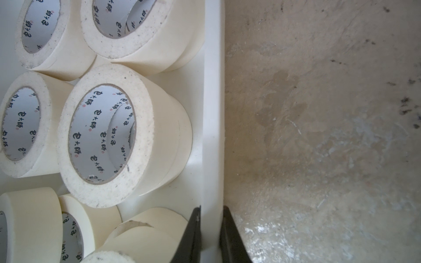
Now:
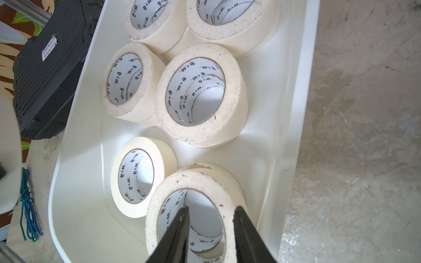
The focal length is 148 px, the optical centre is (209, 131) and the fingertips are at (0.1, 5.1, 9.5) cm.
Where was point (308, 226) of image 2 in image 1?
out of view
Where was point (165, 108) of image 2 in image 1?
[70, 161]
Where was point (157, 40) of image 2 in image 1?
[59, 64]
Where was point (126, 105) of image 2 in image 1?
[25, 161]
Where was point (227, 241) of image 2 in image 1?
out of view
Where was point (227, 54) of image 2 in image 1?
[133, 77]
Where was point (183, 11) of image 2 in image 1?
[79, 23]
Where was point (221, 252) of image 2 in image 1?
out of view
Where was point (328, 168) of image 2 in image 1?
[289, 193]
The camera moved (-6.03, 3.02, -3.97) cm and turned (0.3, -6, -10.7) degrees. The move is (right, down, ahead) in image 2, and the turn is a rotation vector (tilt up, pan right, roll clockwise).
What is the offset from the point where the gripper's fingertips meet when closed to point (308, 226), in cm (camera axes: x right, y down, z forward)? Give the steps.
Match in image 1: out of view, so can't triangulate
Estimated depth ~ 17.2 cm
Right of the camera ~ 11.5 cm
Down from the camera ~ 10.4 cm
Offset = (right, down, depth) - fingertips = (11.5, 10.4, 17.2) - (0.1, 5.1, 9.5) = (11.4, 5.3, 7.7) cm
Between the fingers? no
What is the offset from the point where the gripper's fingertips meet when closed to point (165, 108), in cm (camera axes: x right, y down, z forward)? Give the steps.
Match in image 1: (70, 161)
Lens distortion: small
With the camera's turn undone = (70, 161) rotated by (-0.3, 6, 10.7) degrees = (94, 136)
Parallax in x = 94 - 165 = -71 px
Pixels from centre = 94 - 209 = -115 px
Depth = (focal length * move right - pixels from centre * move ahead) / parallax = (148 * (-6.03) - (-115) * (-3.97)) / (-71) = (-892.44 - 456.55) / (-71) = -1348.99 / (-71) = 19.0 cm
Right of the camera ~ -5.6 cm
Down from the camera ~ -2.7 cm
Offset = (right, down, depth) - fingertips = (-5.6, -2.7, 19.0) - (0.1, 5.1, 9.5) = (-5.7, -7.8, 9.5) cm
Between the fingers? no
